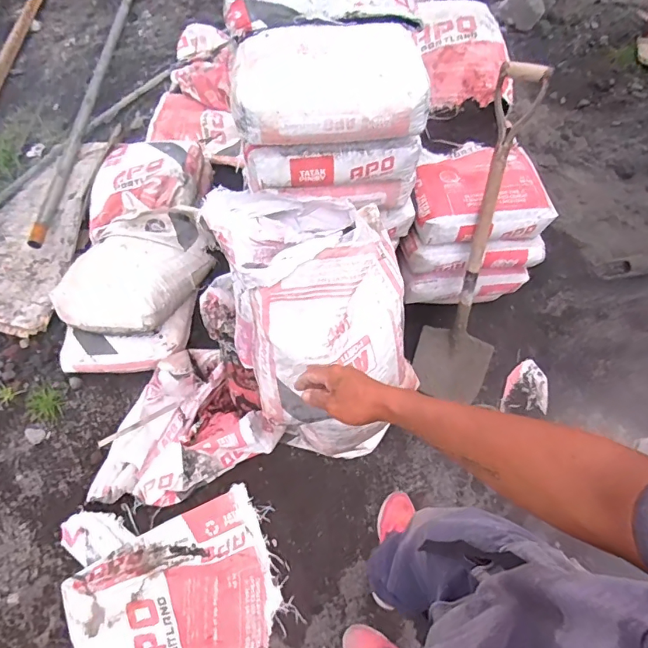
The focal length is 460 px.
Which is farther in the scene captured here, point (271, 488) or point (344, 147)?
point (271, 488)

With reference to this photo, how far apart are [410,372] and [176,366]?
0.657 m

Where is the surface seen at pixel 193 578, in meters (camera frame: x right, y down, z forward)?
(-0.319, 0.621, 1.120)

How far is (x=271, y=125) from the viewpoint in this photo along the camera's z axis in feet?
2.852

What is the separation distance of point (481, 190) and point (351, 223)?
0.356 metres

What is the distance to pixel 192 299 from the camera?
1.448 m

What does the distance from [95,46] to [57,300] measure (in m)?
1.337

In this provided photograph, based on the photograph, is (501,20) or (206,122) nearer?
(206,122)

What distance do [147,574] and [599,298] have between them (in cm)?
146.6

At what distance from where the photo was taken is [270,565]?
115.4 centimetres

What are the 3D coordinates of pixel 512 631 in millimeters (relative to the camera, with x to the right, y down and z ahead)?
(142, 232, 346)

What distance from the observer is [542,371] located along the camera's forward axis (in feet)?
4.394

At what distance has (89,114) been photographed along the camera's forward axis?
179.3 centimetres

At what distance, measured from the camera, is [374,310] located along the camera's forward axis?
100.8cm

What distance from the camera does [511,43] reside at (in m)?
2.034

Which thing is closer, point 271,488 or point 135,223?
point 271,488

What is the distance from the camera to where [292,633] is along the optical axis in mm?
1106

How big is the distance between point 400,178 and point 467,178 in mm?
241

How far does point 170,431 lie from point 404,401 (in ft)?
3.267

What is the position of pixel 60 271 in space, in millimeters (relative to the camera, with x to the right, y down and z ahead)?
(-873, -173, 1520)

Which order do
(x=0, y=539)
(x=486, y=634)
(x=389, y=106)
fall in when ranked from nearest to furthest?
(x=486, y=634) → (x=389, y=106) → (x=0, y=539)

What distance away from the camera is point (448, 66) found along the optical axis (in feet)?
4.043

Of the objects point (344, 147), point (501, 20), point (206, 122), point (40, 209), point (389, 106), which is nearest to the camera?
point (389, 106)
